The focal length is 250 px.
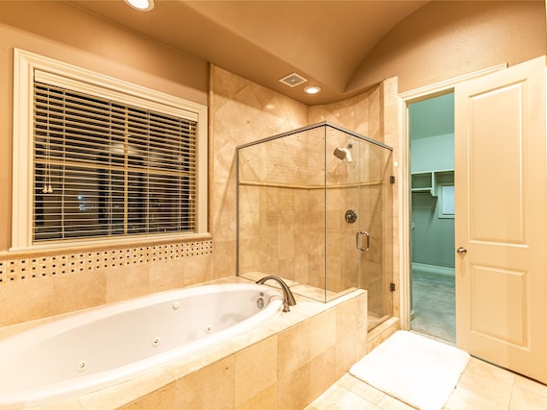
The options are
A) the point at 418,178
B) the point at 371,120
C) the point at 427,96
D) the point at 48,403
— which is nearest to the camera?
the point at 48,403

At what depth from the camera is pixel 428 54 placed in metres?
2.31

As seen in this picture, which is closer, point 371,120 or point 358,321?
point 358,321

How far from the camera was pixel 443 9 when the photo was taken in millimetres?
2206

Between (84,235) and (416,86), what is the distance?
303cm

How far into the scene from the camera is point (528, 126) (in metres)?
1.74

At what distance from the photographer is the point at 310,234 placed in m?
2.56

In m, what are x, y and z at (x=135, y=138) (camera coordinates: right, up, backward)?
(-1.07, 0.51, -1.97)

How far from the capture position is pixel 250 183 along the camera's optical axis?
103 inches

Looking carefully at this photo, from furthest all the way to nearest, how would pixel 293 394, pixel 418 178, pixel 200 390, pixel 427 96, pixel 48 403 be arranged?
pixel 418 178 → pixel 427 96 → pixel 293 394 → pixel 200 390 → pixel 48 403

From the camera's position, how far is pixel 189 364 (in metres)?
1.10

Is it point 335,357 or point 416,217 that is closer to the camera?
point 335,357

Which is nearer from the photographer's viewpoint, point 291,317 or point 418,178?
point 291,317

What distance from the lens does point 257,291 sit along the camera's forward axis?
2059 mm

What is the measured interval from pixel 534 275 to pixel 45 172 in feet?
10.9

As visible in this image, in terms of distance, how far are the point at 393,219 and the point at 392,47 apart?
1.74 metres

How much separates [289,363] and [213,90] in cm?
227

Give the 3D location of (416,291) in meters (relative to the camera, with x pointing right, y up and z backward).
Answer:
(2.04, -1.23, -3.55)

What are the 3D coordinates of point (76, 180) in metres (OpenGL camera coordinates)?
(-1.33, 0.16, -1.72)

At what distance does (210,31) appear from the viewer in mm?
1926

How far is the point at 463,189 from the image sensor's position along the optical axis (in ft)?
6.72

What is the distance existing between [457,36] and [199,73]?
2.27 m

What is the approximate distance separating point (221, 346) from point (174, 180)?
1.44 metres
